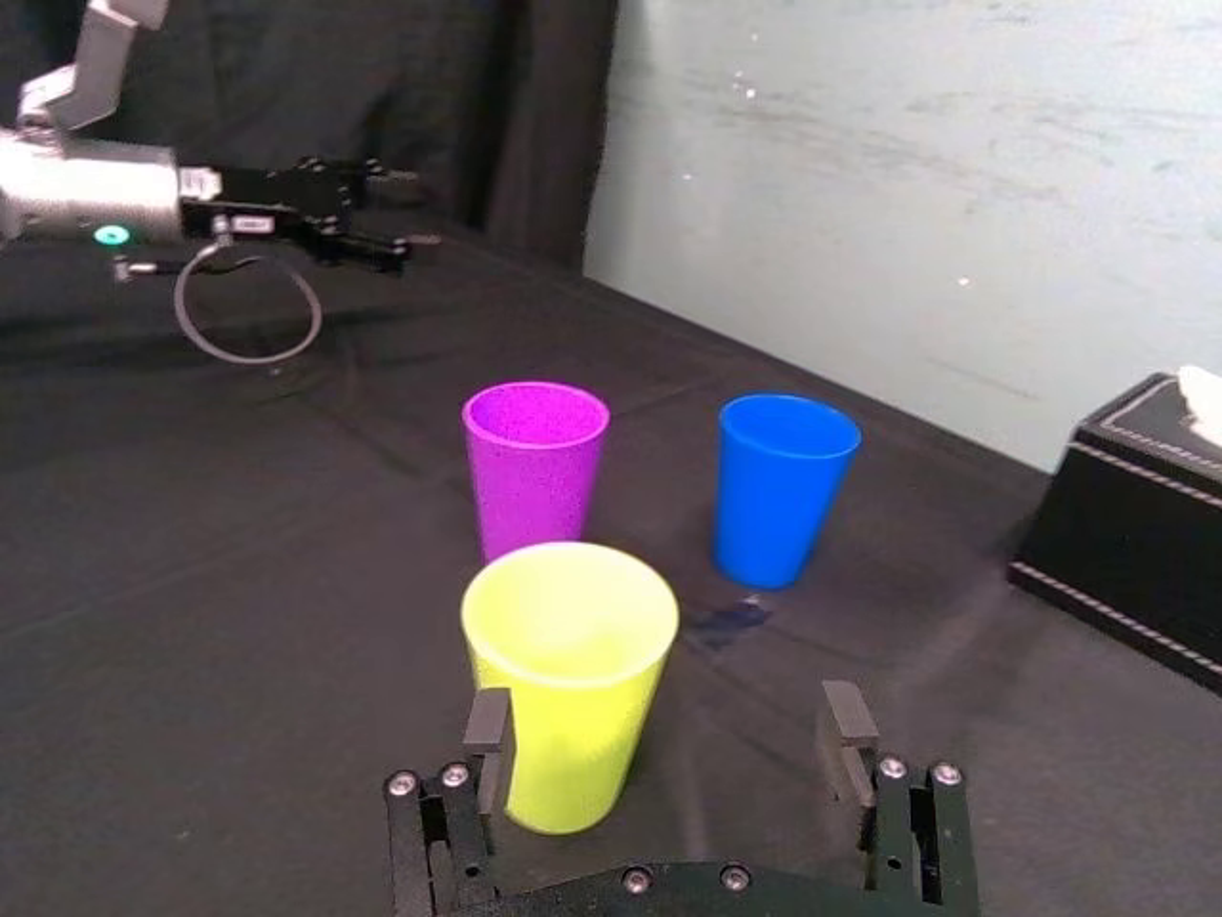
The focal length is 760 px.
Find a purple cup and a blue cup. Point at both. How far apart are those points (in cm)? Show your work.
Purple cup: pixel (537, 461), depth: about 31.4 cm
Blue cup: pixel (783, 488), depth: about 33.6 cm
Difference across the image: about 10.8 cm
Depth difference = 33.6 - 31.4 = 2.2 cm
Total distance = sqrt(difference across the image^2 + depth difference^2) = sqrt(10.8^2 + 2.2^2) = 11.0 cm
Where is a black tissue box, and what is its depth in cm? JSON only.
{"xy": [1146, 554], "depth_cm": 34.5}
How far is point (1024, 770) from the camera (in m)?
0.294
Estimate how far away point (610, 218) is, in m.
1.119
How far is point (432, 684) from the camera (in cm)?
30.3
